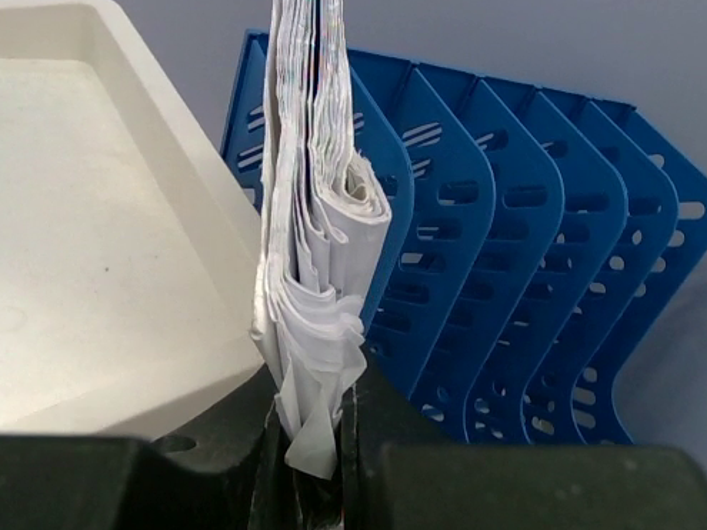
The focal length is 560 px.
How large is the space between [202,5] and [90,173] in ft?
0.860

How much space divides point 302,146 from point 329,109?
0.010 meters

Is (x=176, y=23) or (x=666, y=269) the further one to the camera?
(x=176, y=23)

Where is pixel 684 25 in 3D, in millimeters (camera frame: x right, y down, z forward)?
(250, -181, 425)

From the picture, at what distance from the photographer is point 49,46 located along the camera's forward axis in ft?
1.075

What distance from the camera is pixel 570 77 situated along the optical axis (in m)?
0.462

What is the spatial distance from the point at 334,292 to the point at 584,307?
371 mm

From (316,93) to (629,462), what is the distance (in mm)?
82

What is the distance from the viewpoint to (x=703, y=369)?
1.490 feet

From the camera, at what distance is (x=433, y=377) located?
1.349 ft

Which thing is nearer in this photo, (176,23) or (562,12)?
(562,12)

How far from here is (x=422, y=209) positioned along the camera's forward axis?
346 mm

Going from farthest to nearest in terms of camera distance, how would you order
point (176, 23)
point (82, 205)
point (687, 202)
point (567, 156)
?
point (176, 23) > point (687, 202) > point (567, 156) > point (82, 205)

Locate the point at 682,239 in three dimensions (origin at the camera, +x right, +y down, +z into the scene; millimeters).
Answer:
(242, -19, 412)

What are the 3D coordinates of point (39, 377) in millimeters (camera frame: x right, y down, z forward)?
(-113, 41, 197)

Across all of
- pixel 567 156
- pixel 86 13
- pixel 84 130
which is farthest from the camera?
pixel 567 156

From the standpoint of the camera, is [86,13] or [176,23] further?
[176,23]

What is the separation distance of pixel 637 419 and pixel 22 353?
0.493 meters

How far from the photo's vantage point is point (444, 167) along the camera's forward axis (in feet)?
1.076

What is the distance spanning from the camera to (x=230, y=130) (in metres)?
0.338

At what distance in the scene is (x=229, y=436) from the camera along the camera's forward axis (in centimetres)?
7.9

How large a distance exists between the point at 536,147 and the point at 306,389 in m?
0.284

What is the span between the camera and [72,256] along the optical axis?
24.0 centimetres
